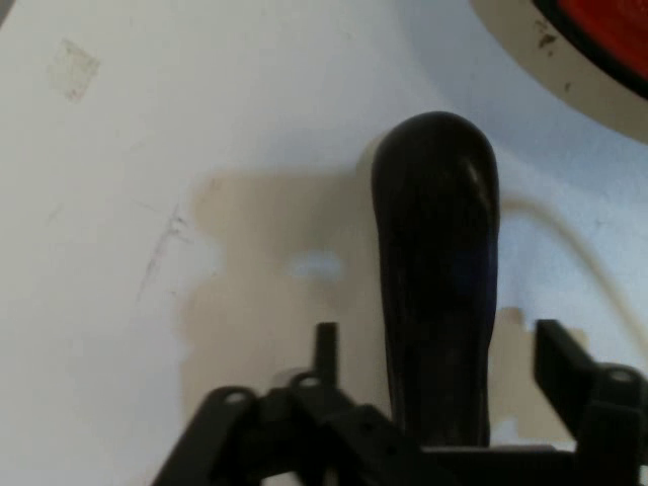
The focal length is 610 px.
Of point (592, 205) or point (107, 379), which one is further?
point (107, 379)

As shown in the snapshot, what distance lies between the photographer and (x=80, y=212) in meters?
0.253

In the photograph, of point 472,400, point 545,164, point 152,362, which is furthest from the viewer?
point 152,362

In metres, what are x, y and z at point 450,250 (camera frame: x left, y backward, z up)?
(-0.039, -0.193, -0.003)

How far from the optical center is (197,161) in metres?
0.246

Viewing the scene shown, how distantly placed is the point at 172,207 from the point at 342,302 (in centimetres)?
7.9

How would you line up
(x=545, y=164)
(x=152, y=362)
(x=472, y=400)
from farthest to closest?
1. (x=152, y=362)
2. (x=545, y=164)
3. (x=472, y=400)

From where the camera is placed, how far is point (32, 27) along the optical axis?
256mm

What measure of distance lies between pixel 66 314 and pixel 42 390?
33 millimetres

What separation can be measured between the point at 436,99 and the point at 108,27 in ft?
0.445

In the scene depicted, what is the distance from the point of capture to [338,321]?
0.237m

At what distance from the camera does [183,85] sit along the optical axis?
0.247m

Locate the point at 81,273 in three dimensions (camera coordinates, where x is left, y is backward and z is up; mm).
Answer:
(100, -253, -13)

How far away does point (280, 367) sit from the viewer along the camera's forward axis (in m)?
0.241

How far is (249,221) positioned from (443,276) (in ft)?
0.278

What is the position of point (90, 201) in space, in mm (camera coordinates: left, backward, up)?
(96, -253, 17)

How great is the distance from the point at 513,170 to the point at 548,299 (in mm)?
49

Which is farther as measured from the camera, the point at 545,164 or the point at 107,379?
the point at 107,379

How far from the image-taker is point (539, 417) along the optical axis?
22.6 cm

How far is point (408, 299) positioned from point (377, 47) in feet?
0.327

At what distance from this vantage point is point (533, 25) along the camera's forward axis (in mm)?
226

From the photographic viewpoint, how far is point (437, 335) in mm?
201

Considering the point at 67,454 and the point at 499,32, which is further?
the point at 67,454
